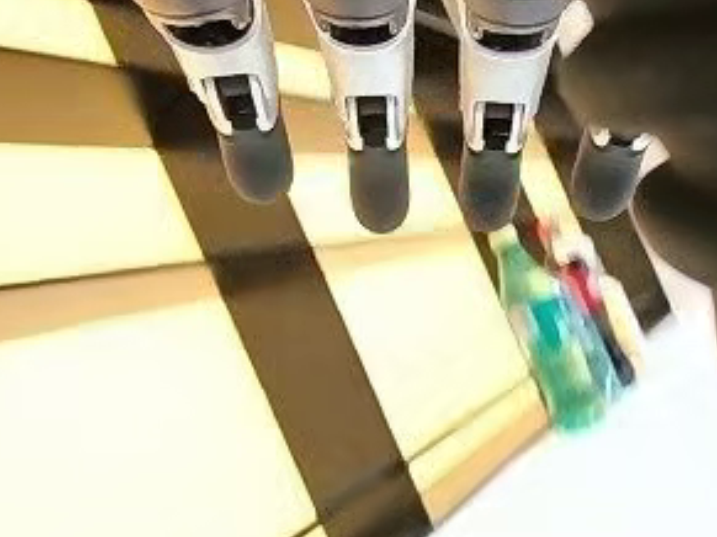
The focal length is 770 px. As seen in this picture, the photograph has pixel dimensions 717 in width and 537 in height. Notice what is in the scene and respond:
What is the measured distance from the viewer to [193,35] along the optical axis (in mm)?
145

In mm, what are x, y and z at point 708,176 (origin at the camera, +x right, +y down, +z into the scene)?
(30, -8, 66)

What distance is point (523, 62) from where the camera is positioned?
0.166m

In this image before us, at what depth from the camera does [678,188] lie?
70 millimetres

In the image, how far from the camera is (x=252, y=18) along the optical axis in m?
0.139

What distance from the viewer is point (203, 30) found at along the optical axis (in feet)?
0.467

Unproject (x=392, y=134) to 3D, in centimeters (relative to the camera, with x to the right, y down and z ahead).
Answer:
(0.9, -3.2, 18.8)

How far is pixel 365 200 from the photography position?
0.691 feet

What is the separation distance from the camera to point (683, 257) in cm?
7.1

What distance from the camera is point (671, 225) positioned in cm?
7.1

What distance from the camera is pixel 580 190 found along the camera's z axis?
20.1cm

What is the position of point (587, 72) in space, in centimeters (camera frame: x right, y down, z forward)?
(2.0, -1.7, 6.9)
